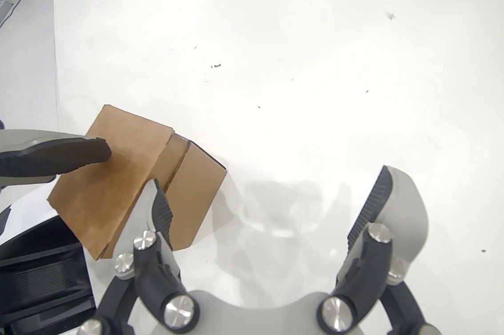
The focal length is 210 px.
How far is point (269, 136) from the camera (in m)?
0.22
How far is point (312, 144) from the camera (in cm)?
20.9
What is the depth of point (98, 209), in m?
0.12
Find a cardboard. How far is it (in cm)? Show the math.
Location: (95, 198)
Edges: (95, 259), (173, 131)
Size in the image = sqrt((173 - 95)^2 + (259 - 131)^2) = 150 px
True size ≈ 8.3 cm
Distance from the camera = focal length * true size / size in the image = 210 * 8.3 / 150 = 11.6 cm
